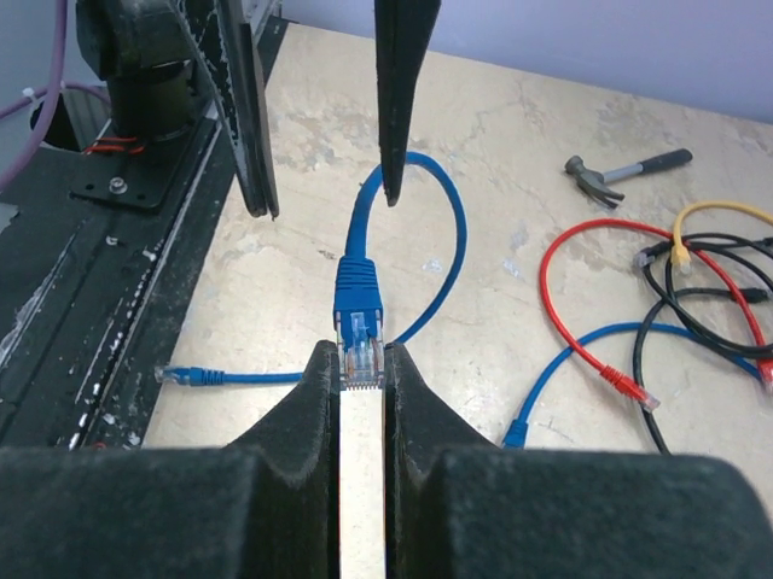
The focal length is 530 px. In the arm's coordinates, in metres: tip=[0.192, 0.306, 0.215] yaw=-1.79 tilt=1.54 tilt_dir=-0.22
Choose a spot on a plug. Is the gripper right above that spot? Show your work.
Plug: pixel (358, 294)
Where the gripper would land: (362, 389)
Offset right in the picture ≈ -0.005 m
Offset up in the picture ≈ 0.014 m
Picture right, in the arm's axes = (cos(yaw), sin(yaw)) = (cos(-1.79), sin(-1.79)) = (-0.217, -0.976)
Picture up, in the arm's axes = (-sin(yaw), cos(yaw)) = (0.976, -0.217)
Move = offset right · picture right + offset up · picture up = -0.005 · (-0.217, -0.976) + 0.014 · (0.976, -0.217) = (0.015, 0.002) m
Target = tip + move = (0.192, 0.306) + (0.015, 0.002) = (0.207, 0.308) m
Distance to move = √(0.015² + 0.002²) = 0.015 m
Lined up (within 0.02 m)? 0.015 < 0.02, so yes
